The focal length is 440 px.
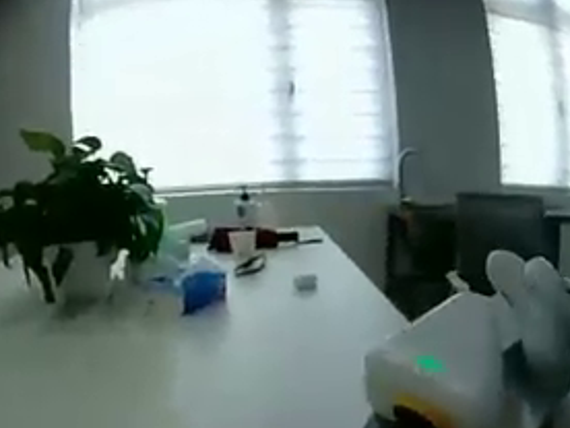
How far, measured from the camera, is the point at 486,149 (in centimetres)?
234.9

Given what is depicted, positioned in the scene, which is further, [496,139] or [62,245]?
[496,139]

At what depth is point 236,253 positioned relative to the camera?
1135 mm

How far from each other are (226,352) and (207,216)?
1784mm

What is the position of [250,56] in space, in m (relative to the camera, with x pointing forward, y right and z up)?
(2.302, -0.165, 0.868)

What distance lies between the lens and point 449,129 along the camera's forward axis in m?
2.33

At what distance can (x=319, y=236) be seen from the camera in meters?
1.57

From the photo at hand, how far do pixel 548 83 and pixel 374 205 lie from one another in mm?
1467

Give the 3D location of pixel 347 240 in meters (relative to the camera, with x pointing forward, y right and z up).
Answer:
(2.381, 0.345, -0.141)

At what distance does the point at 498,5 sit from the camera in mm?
2308

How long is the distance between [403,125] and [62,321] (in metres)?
2.05

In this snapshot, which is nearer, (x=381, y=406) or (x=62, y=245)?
(x=381, y=406)

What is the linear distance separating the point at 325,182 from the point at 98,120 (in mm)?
1310

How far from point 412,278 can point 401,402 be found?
2106 millimetres

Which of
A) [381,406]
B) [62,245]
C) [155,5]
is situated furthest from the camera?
[155,5]

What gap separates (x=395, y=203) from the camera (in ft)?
7.80

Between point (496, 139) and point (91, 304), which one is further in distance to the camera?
point (496, 139)

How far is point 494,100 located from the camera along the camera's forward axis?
233.1 centimetres

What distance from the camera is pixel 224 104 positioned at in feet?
7.61

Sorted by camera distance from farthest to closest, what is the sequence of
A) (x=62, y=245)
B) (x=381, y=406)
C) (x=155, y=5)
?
(x=155, y=5) > (x=62, y=245) > (x=381, y=406)

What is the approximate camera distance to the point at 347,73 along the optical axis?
234.8 centimetres

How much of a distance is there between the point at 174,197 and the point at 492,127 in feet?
6.12

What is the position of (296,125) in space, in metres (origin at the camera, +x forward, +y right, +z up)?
(2.353, 0.068, 0.483)
